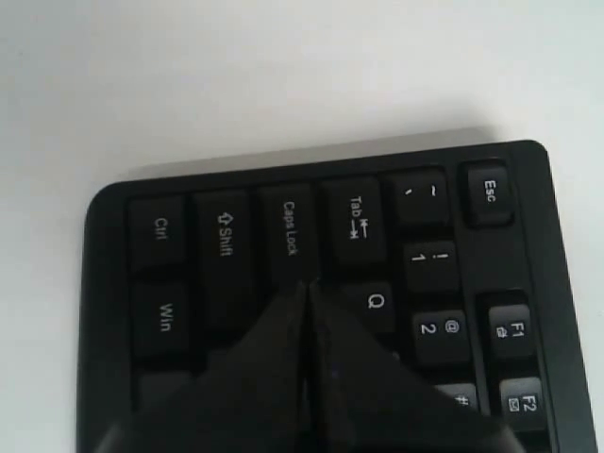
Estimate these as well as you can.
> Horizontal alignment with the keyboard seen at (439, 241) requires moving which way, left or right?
From what I can see, right.
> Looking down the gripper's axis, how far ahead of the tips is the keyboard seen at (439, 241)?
0.7 in from the fingertips.
